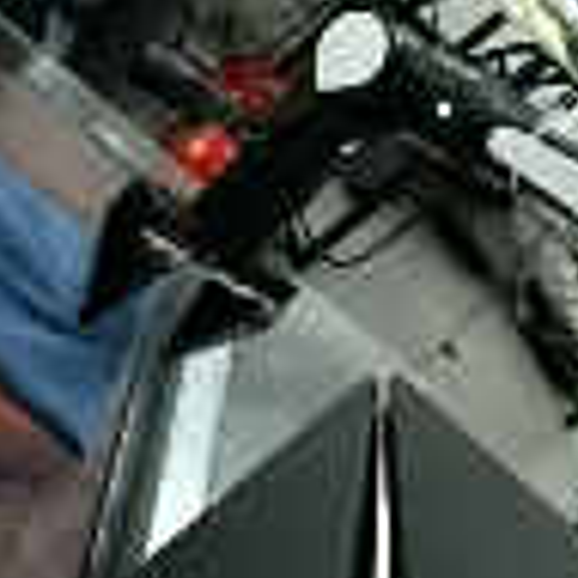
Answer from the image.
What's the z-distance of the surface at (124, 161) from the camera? about 1224 millimeters
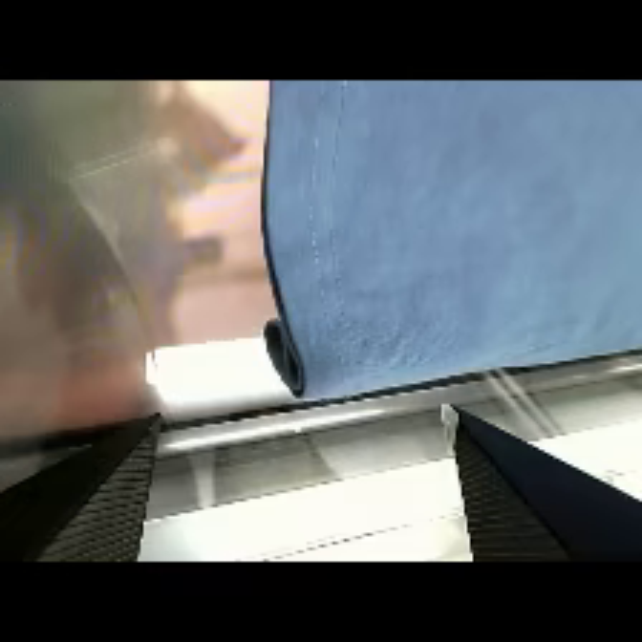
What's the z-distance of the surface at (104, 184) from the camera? about 180 millimeters
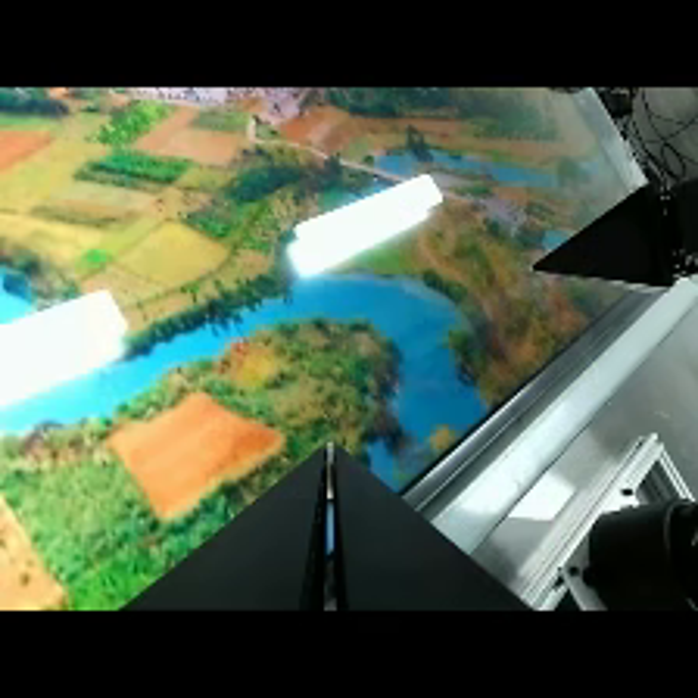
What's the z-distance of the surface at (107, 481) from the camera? about 425 millimeters
